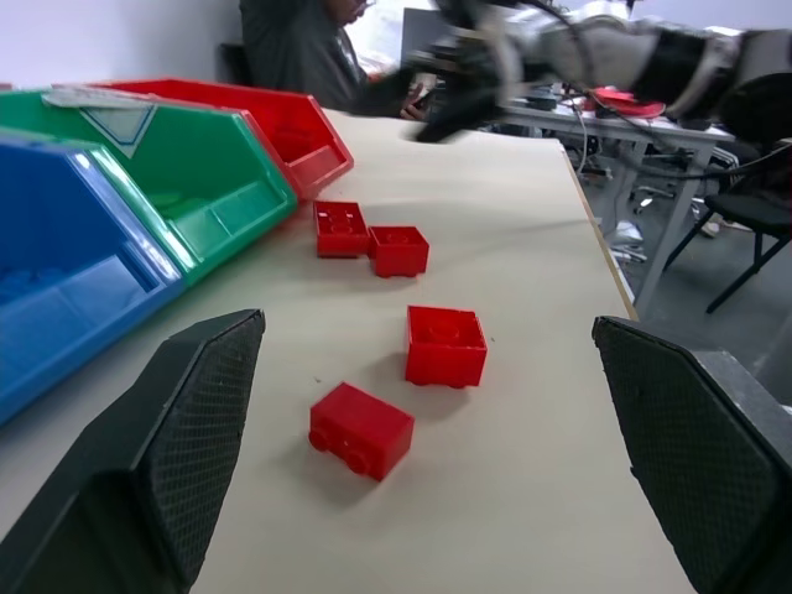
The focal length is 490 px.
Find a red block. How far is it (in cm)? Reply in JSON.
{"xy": [359, 427], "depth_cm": 16.6}
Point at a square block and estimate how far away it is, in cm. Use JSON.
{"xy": [400, 248], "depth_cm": 29.1}
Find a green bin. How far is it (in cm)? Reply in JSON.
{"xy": [213, 222], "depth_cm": 25.1}
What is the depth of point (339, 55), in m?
1.206
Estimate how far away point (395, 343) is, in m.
0.238
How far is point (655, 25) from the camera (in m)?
0.346
